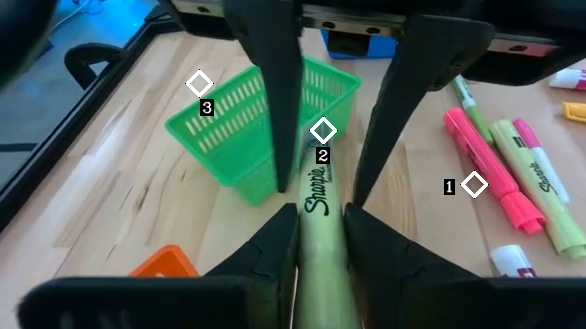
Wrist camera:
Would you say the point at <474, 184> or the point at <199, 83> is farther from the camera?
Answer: the point at <199, 83>
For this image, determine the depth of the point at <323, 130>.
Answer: 14.5 cm
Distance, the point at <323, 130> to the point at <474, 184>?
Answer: 16.7 cm
